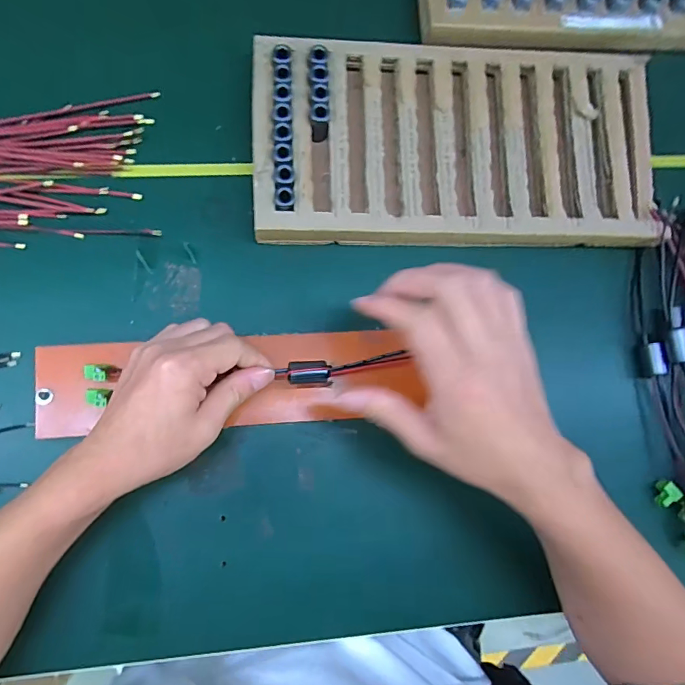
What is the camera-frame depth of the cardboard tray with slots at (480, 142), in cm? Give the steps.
Edges: (252, 139), (651, 144)
True span across the line of sight ~ 34.9 cm
Apparent span = sqrt((651 - 252)**2 + (144 - 139)**2) = 399 px
Focal length ~ 440 px
Distance = focal length * true span / apparent span = 440 * 34.9 / 399 = 38.5 cm
